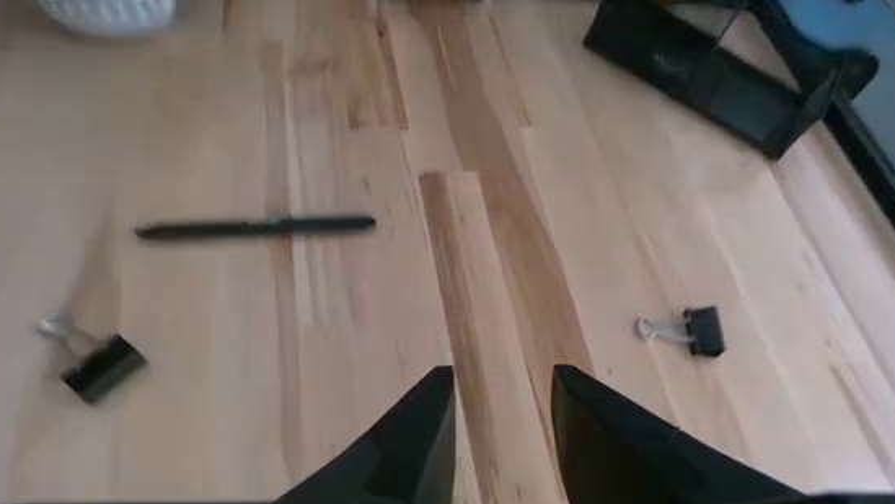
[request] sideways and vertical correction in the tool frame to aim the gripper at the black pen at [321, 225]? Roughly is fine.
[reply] Left 10 centimeters, down 2 centimeters
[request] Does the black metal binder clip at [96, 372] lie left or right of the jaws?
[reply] Left
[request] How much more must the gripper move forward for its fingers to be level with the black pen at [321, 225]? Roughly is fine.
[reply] 23 centimeters
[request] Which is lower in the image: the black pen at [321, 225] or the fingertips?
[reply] The fingertips
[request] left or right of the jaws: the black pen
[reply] Left
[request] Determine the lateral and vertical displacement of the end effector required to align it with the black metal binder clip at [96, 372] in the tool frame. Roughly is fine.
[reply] Left 19 centimeters, down 7 centimeters
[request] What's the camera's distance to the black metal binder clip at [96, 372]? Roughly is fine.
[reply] 26 centimeters
